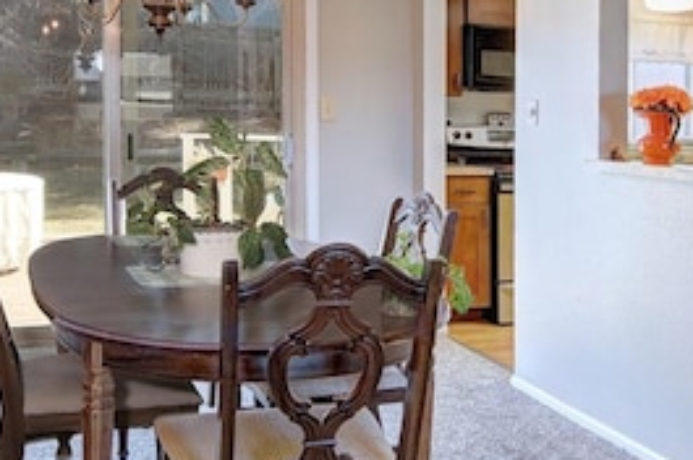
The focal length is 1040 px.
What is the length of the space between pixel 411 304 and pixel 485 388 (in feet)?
9.01

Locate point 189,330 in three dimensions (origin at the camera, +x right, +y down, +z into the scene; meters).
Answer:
(-0.32, 0.20, 2.08)

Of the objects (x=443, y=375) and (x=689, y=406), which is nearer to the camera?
(x=689, y=406)

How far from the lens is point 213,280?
9.05ft

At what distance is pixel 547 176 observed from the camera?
4371 millimetres

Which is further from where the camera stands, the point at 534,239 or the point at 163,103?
the point at 163,103

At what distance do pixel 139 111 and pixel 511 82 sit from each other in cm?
228

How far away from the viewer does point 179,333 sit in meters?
2.06

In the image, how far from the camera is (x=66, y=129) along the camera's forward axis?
17.1 ft

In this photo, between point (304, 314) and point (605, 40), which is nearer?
point (304, 314)

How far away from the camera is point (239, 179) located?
8.85ft

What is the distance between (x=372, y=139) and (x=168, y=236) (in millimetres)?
2984

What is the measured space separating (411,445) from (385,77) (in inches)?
156

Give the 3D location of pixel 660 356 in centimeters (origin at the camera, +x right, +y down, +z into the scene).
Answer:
(107, 43, 356)

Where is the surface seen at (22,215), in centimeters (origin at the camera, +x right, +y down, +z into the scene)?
(-164, -7, 520)

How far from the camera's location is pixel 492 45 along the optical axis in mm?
6262

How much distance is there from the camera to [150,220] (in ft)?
9.39

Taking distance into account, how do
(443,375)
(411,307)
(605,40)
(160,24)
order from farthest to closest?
(443,375), (605,40), (160,24), (411,307)

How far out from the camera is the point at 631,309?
375cm

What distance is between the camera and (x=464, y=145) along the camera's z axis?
6.26 meters

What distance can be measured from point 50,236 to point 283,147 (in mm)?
1324

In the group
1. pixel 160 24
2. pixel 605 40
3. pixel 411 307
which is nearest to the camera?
pixel 411 307

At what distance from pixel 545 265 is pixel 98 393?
2.64 meters
